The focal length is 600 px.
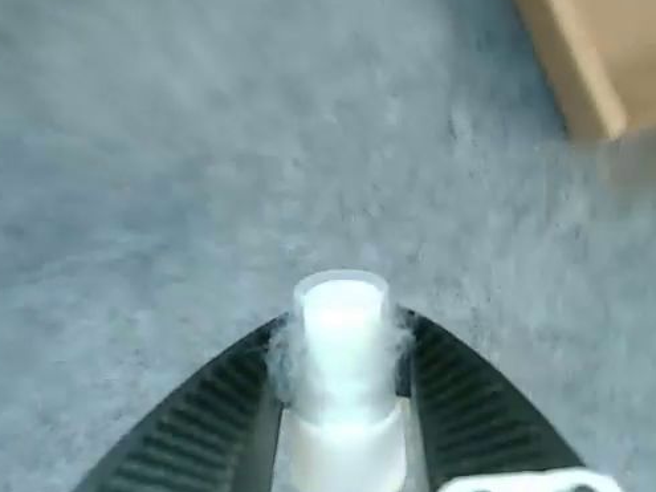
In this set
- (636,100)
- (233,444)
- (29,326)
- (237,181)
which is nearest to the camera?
(233,444)

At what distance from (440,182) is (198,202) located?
8.9 cm

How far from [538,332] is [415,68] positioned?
10.2 centimetres

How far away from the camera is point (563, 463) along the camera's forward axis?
83mm

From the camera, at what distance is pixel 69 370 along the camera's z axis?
0.806 feet

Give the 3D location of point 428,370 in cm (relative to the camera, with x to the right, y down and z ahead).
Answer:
(1.8, 2.3, 10.9)

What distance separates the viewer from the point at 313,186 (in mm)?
215

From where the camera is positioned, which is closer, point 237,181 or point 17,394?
point 237,181

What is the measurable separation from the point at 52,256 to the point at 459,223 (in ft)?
0.51

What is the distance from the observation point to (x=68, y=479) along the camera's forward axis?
0.838 ft

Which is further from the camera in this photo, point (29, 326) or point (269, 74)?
point (29, 326)

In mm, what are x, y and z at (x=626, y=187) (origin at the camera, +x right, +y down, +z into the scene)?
(99, -19, 198)

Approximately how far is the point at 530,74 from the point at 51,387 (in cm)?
21.9

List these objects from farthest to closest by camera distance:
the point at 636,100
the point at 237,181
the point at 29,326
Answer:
the point at 29,326 > the point at 237,181 > the point at 636,100

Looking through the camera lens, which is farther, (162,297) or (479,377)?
(162,297)

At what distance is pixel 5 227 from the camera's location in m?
0.24

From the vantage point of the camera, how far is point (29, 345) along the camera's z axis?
0.25m

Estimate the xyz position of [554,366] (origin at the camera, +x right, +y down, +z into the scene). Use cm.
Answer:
(8.1, 4.3, 21.3)

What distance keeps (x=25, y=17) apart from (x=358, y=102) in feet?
0.41

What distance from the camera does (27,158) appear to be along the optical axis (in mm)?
230

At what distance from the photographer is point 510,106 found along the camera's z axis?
0.20 m

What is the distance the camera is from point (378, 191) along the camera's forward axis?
0.21 metres

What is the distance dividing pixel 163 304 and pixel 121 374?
1.40 inches
